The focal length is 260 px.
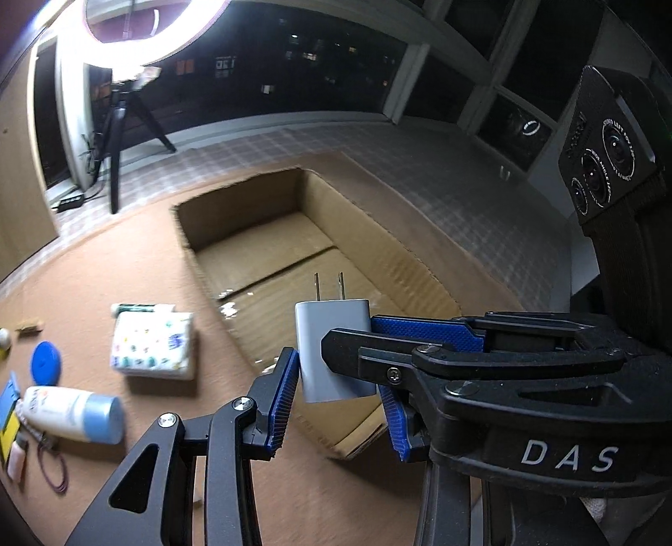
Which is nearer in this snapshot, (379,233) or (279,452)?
(279,452)

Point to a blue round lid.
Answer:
(46, 363)

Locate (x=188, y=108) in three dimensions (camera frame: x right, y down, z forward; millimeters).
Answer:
(-303, -361, 366)

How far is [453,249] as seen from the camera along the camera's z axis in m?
0.382

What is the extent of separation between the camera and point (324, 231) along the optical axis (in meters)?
0.313

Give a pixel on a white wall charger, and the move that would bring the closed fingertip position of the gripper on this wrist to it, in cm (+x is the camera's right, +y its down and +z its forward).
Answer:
[312, 350], offset (-1.1, -0.6, -1.8)

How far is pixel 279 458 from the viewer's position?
6.57 inches

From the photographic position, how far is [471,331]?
0.096 metres

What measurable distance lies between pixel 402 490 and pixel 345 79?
0.854 metres

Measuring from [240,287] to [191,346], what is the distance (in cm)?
8.1

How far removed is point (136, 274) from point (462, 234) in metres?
0.501

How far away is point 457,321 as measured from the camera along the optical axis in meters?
0.100

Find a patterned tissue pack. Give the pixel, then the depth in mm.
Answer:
[153,345], 164 mm

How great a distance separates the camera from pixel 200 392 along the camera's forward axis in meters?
0.180

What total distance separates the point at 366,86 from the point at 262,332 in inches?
30.88

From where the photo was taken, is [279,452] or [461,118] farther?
[461,118]

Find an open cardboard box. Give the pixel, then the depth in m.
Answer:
(252, 223), 0.295 m

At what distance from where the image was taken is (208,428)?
2.58 inches

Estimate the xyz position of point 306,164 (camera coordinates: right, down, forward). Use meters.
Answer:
(-0.054, -0.215, 0.421)

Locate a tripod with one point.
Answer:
[114, 139]

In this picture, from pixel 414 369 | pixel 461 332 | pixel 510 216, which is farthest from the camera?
pixel 510 216

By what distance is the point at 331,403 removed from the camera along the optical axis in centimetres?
20.0
